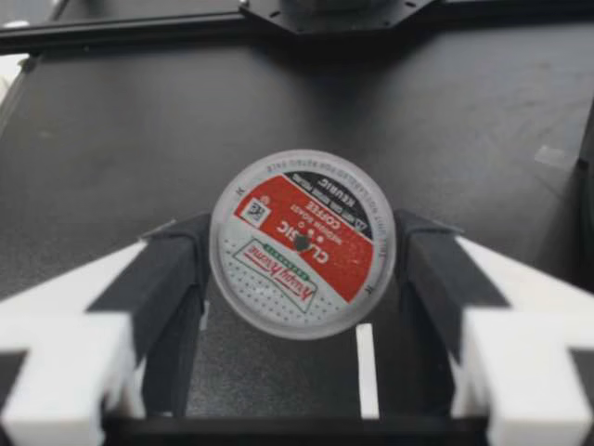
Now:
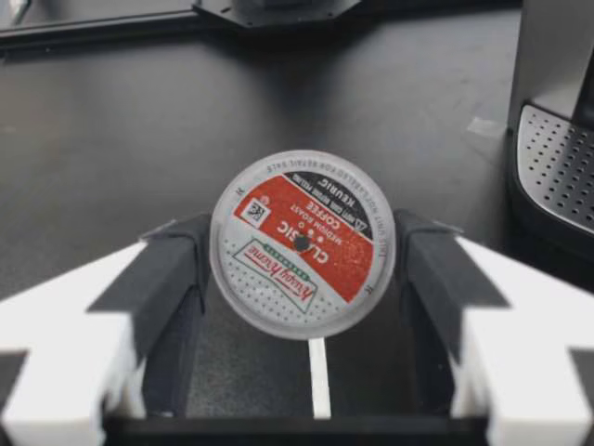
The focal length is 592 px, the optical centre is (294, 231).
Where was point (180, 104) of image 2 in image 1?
[223, 114]
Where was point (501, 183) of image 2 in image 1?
[570, 220]
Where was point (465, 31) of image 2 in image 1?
[531, 45]
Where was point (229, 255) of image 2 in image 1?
moved
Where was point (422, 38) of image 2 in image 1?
[484, 52]
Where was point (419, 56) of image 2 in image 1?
[481, 71]
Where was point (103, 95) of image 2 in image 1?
[143, 100]
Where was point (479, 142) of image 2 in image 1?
[546, 173]
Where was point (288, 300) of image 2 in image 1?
moved
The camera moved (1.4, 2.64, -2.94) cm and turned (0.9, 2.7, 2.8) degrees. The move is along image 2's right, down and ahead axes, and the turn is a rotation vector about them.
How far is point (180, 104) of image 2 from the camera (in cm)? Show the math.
In image 1: (223, 114)
Lens distortion: small
Without the rotation = (223, 114) rotated by (-0.9, -2.7, -2.8) degrees = (189, 127)
Parallax in y = 127 - 104 = 23 px
Pixels from centre = 127 - 231 = -104 px
Depth = (focal length * move down - pixels from centre * move ahead) / parallax = (592 * 2.64 - (-104) * (-2.94)) / 23 = (1562.88 - 305.76) / 23 = 1257.12 / 23 = 54.7 cm
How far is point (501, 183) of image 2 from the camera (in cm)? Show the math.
In image 1: (570, 220)
Lens distortion: small
Without the rotation = (570, 220) rotated by (-0.9, -2.7, -2.8) degrees = (536, 217)
Parallax in x = 536 - 501 = 35 px
Pixels from centre = 536 - 294 = 242 px
Depth = (focal length * move right - pixels from centre * move ahead) / parallax = (592 * 1.4 - 242 * (-2.94)) / 35 = (828.8 - (-711.48)) / 35 = 1540.28 / 35 = 44.0 cm
